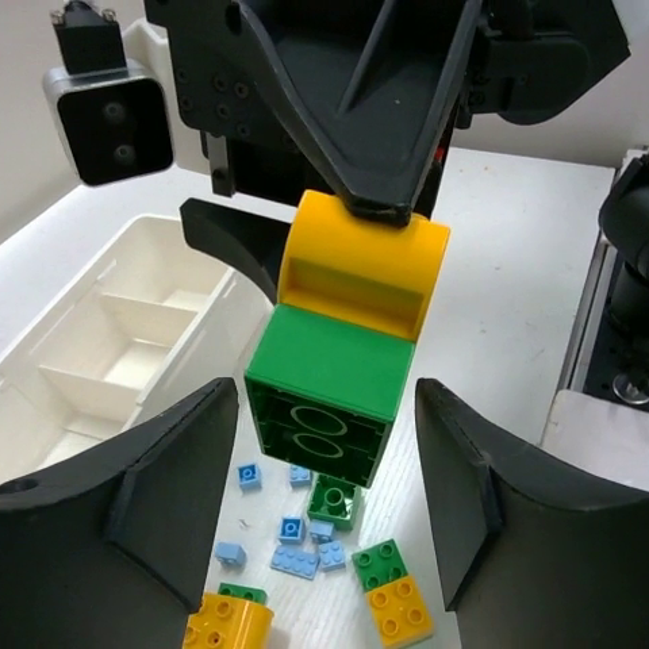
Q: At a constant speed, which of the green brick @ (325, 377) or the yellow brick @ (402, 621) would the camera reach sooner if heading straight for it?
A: The green brick.
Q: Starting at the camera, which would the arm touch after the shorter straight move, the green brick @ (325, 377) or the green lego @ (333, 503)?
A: The green brick.
